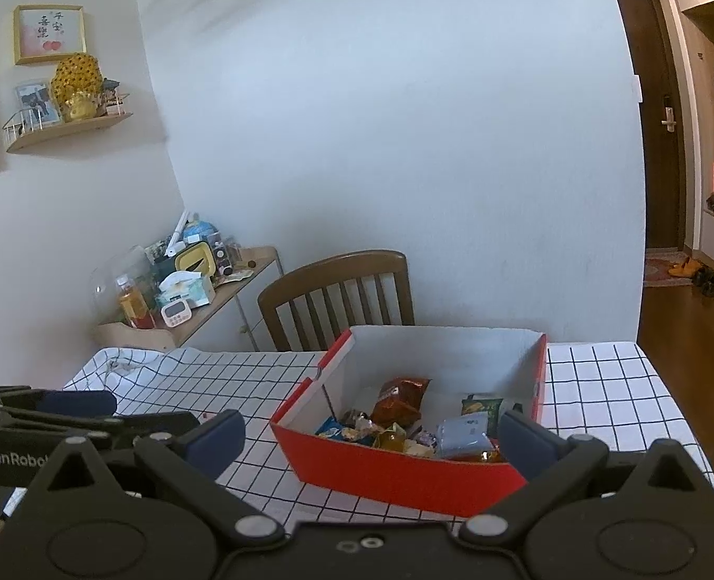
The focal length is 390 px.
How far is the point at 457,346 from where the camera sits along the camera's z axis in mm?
505

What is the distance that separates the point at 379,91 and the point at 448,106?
21.3cm

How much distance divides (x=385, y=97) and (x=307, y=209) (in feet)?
1.506

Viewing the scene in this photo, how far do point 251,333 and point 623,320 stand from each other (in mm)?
1284

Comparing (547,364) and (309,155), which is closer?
(547,364)

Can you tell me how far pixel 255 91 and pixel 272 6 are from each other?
1.027 ft

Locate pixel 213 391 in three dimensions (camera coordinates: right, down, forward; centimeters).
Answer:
(-27.8, 18.9, 69.6)

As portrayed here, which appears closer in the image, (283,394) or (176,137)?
(283,394)

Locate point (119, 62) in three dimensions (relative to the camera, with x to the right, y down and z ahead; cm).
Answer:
(-86.5, -84.6, 104.7)

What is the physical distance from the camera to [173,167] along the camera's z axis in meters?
1.357

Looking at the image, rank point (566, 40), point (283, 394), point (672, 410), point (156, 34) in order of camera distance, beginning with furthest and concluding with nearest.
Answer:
point (156, 34) → point (566, 40) → point (283, 394) → point (672, 410)

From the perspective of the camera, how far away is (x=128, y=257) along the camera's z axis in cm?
105.8

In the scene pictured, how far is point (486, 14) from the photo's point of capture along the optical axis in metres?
0.887

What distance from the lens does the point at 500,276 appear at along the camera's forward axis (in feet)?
4.049

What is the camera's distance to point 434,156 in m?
1.128

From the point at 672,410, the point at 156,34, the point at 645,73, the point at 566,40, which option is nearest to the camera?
the point at 672,410

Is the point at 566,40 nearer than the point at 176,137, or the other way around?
the point at 566,40

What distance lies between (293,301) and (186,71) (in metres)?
0.955

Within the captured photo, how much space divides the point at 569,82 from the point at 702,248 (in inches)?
88.23

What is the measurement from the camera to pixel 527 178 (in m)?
1.073

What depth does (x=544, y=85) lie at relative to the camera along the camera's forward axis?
935mm

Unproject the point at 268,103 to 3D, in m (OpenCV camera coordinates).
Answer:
(-0.296, -0.622, 1.175)

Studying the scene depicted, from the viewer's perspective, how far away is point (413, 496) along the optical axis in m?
0.358
